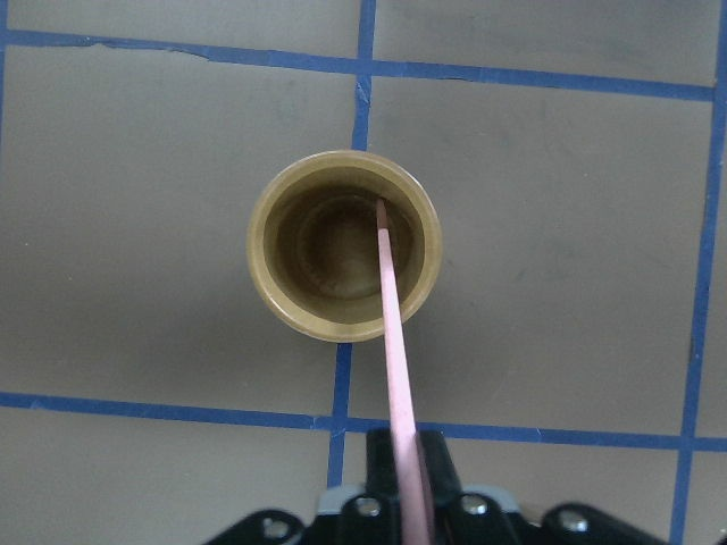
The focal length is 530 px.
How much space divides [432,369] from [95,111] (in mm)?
281

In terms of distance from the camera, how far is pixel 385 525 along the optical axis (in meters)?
0.107

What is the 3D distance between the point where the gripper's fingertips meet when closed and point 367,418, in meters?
0.201

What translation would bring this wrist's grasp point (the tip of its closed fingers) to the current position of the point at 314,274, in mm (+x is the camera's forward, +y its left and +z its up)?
(174, 45, 58)

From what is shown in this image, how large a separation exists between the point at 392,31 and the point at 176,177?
0.172 m

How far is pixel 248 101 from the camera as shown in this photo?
347 mm

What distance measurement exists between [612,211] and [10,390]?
0.421 metres

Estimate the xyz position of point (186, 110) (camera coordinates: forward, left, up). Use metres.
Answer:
(0.347, 0.117, 0.108)

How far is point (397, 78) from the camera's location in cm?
34.8

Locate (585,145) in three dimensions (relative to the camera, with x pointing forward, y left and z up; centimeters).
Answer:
(35.0, -14.7, 8.5)

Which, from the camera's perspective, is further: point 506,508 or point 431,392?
point 431,392

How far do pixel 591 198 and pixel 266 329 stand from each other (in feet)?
0.769

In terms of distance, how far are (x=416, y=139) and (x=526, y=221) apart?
92mm

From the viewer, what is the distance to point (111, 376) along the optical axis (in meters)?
0.353

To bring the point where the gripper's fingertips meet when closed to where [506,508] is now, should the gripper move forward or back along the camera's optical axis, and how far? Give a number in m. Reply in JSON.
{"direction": "back", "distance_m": 0.042}

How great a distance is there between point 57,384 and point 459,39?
0.353m

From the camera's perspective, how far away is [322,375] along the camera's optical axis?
0.355 metres

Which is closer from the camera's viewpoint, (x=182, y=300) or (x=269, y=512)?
(x=269, y=512)

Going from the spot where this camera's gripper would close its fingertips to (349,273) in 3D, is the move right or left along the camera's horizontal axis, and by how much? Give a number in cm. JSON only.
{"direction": "left", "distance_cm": 2.2}

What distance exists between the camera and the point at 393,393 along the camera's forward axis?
16.3 cm

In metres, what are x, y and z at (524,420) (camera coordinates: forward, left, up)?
(0.358, -0.108, -0.100)

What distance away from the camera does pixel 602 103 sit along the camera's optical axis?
34.9cm

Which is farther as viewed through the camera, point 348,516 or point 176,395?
point 176,395

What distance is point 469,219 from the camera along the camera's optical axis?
1.155 ft

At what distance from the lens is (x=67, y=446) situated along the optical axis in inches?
13.96
